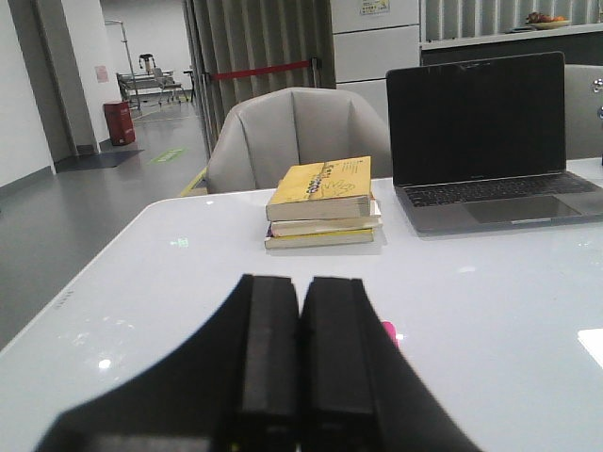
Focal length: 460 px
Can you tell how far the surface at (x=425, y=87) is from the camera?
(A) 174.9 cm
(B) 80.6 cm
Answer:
(B) 80.6 cm
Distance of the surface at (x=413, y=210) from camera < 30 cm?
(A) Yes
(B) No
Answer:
(B) No
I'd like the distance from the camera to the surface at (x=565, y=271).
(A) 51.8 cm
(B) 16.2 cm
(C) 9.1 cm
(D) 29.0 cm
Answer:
(A) 51.8 cm
